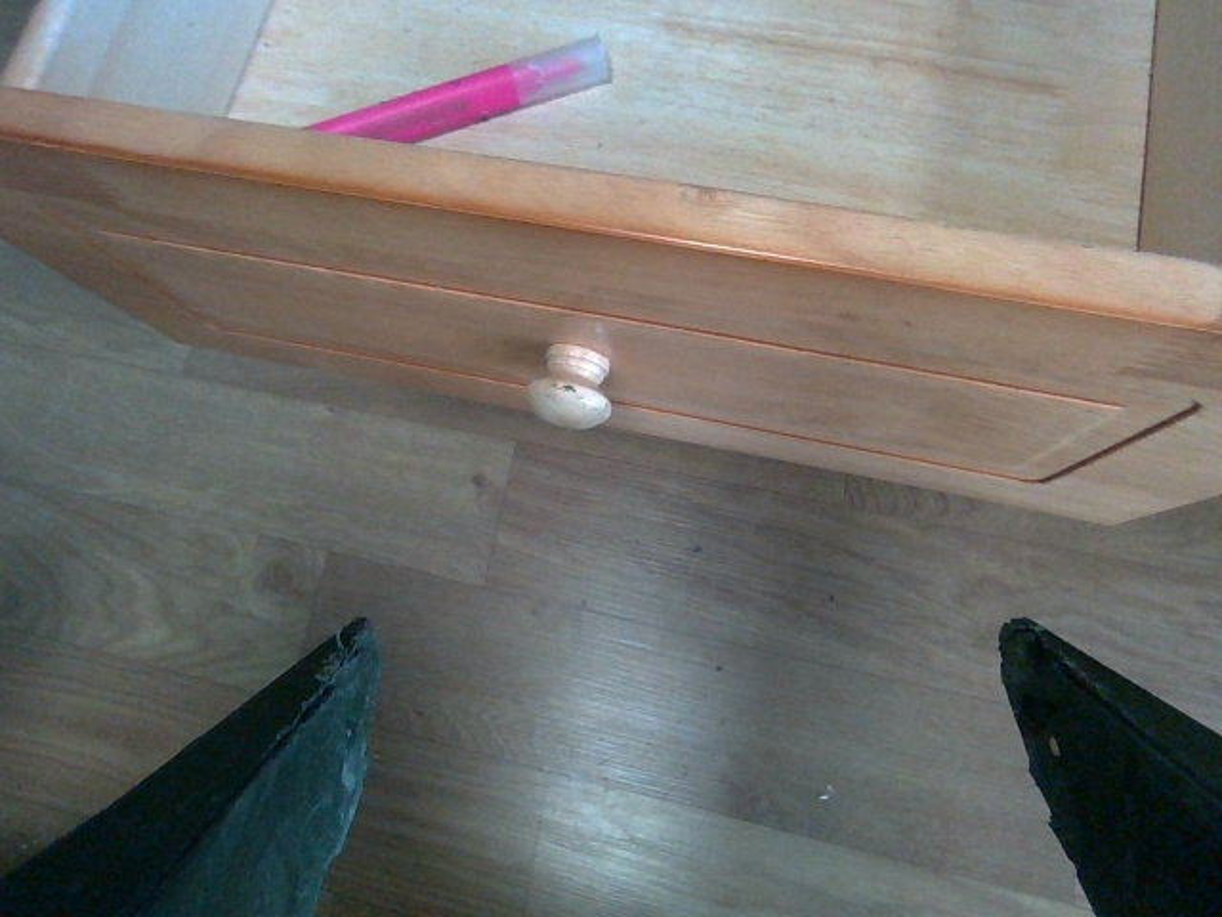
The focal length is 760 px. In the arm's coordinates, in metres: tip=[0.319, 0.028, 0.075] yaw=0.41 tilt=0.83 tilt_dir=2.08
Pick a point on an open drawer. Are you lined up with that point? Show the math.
Open drawer: pixel (631, 287)
Going straight down, the gripper lands at: (683, 694)
Error right in the image ≈ -0.009 m
Error up in the image ≈ 0.079 m
Image right, in the arm's axes = (cos(yaw), sin(yaw)) = (cos(0.41), sin(0.41)) = (0.917, 0.399)
Image up, in the arm's axes = (-sin(yaw), cos(yaw)) = (-0.399, 0.917)
Move = error right × image right + error up × image up = -0.009 × (0.917, 0.399) + 0.079 × (-0.399, 0.917) = (-0.040, 0.069) m
Target = tip + move = (0.319, 0.028) + (-0.040, 0.069) = (0.279, 0.097) m
Distance to move = √((-0.040)² + 0.069²) = 0.080 m
Lined up (within 0.02 m)? 0.080 ≥ 0.02, so no
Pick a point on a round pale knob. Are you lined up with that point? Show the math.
Round pale knob: pixel (569, 388)
Going straight down, the gripper lands at: (683, 694)
Error right in the image ≈ -0.029 m
Error up in the image ≈ 0.072 m
Image right, in the arm's axes = (cos(yaw), sin(yaw)) = (cos(0.41), sin(0.41)) = (0.917, 0.399)
Image up, in the arm's axes = (-sin(yaw), cos(yaw)) = (-0.399, 0.917)
Move = error right × image right + error up × image up = -0.029 × (0.917, 0.399) + 0.072 × (-0.399, 0.917) = (-0.055, 0.054) m
Target = tip + move = (0.319, 0.028) + (-0.055, 0.054) = (0.264, 0.082) m
Distance to move = √((-0.055)² + 0.054²) = 0.077 m
Lined up (within 0.02 m)? 0.077 ≥ 0.02, so no
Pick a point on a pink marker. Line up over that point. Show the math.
Pink marker: pixel (468, 98)
Going straight down, the gripper lands at: (683, 694)
Error right in the image ≈ -0.074 m
Error up in the image ≈ 0.201 m
Image right, in the arm's axes = (cos(yaw), sin(yaw)) = (cos(0.41), sin(0.41)) = (0.917, 0.399)
Image up, in the arm's axes = (-sin(yaw), cos(yaw)) = (-0.399, 0.917)
Move = error right × image right + error up × image up = -0.074 × (0.917, 0.399) + 0.201 × (-0.399, 0.917) = (-0.148, 0.155) m
Target = tip + move = (0.319, 0.028) + (-0.148, 0.155) = (0.171, 0.183) m
Distance to move = √((-0.148)² + 0.155²) = 0.214 m
Lined up before the move (within 0.02 m)? 0.214 ≥ 0.02, so no
